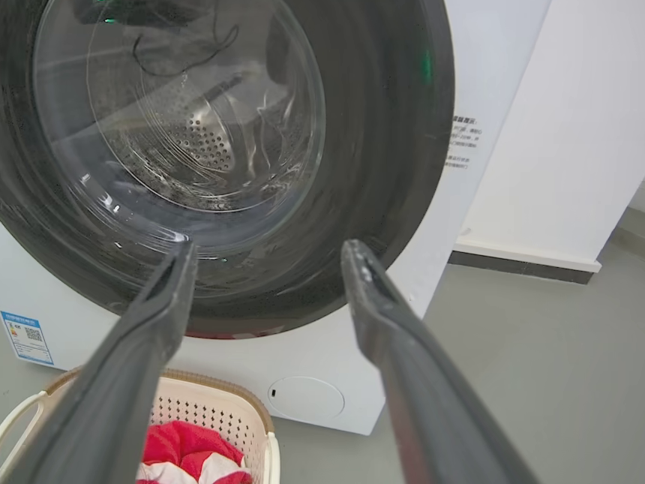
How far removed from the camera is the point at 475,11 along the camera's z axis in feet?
1.003

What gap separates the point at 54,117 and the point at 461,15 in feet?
1.338

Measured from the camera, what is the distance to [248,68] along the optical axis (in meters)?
0.364

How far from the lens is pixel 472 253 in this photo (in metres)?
1.138

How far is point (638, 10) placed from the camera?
2.671 feet

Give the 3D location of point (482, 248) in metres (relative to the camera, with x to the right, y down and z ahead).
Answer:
(0.445, 0.017, 1.126)

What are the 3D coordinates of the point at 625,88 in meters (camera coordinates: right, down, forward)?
(0.671, -0.343, 0.897)

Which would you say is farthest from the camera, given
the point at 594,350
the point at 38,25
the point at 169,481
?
the point at 594,350

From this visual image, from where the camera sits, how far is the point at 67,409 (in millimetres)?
61

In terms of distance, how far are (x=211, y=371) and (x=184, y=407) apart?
0.063 meters

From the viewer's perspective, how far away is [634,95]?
905mm

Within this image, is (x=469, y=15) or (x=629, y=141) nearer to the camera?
(x=469, y=15)

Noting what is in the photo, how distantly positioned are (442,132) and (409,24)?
8.3 cm

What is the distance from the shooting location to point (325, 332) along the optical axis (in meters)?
0.496

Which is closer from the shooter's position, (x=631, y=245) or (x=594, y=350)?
(x=594, y=350)

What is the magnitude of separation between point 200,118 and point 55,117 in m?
0.159

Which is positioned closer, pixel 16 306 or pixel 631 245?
pixel 16 306

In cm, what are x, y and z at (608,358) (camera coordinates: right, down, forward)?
(62.4, 25.5, 90.5)

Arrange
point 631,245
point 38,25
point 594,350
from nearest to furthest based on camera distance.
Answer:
point 38,25 → point 594,350 → point 631,245

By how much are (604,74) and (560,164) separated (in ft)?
0.698

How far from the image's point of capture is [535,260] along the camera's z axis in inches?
44.80

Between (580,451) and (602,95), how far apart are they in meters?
0.743

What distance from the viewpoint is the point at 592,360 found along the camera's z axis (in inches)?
35.09
